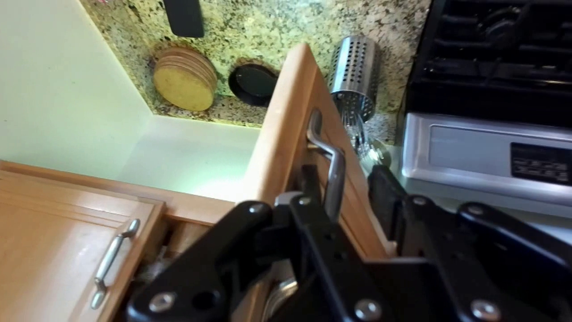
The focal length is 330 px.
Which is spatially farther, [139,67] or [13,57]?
[139,67]

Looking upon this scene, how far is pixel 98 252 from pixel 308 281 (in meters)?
0.512

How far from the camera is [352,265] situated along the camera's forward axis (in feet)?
0.275

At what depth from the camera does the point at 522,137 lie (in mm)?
710

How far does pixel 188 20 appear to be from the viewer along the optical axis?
2.703 feet

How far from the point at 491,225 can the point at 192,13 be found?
853 mm

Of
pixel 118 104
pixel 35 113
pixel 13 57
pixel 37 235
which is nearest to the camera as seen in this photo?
pixel 37 235

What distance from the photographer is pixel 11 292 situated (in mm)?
474

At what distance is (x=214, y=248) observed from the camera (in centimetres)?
10.0

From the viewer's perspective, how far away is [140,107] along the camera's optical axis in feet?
3.331

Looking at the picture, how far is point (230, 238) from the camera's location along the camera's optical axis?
0.358 ft

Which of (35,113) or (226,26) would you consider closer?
(35,113)

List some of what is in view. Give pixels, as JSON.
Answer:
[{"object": "long silver-grey metal bar handle", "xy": [336, 182]}]

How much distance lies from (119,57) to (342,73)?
1.988 ft

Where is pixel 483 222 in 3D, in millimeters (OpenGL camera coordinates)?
(69, -21, -116)

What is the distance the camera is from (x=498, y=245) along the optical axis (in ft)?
0.311

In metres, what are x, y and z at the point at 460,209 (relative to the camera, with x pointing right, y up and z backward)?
(0.064, -0.018, -0.122)

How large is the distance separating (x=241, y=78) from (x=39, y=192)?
58.5cm
